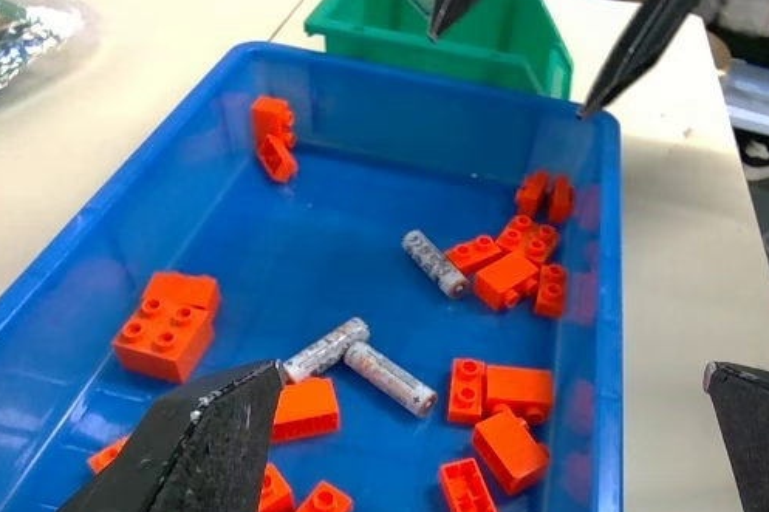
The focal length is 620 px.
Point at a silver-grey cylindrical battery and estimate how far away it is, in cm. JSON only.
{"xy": [373, 365], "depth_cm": 27.1}
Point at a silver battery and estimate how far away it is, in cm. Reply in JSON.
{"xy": [316, 358], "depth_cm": 27.0}
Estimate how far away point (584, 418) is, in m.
0.23
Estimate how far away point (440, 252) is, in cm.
32.6
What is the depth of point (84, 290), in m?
0.25
